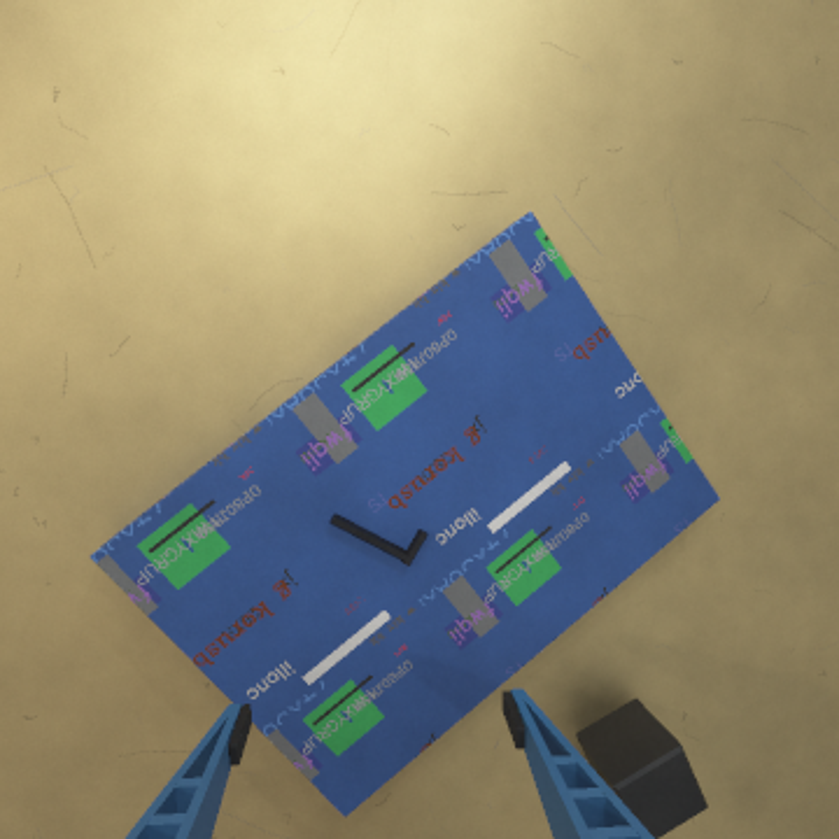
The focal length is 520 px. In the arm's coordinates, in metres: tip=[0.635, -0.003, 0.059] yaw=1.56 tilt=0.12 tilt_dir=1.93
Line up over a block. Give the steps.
Block: pixel (644, 767)
Where the gripper would land: (357, 599)
Gap right in the image ≈ 0.119 m
Gap up in the image ≈ -0.081 m
Image right, in the arm's axes = (cos(yaw), sin(yaw)) = (cos(1.56), sin(1.56)) = (0.011, 1.000)
Image up, in the arm's axes = (-sin(yaw), cos(yaw)) = (-1.000, 0.011)
Move = gap right * image right + gap up * image up = 0.119 * (0.011, 1.000) + (-0.081) * (-1.000, 0.011) = (0.082, 0.118) m
Target = tip + move = (0.635, -0.003) + (0.082, 0.118) = (0.717, 0.115) m
Distance to move = sqrt(0.082^2 + 0.118^2) = 0.144 m
Lined up before the move (within 0.02 m)? 0.144 >= 0.02, so no
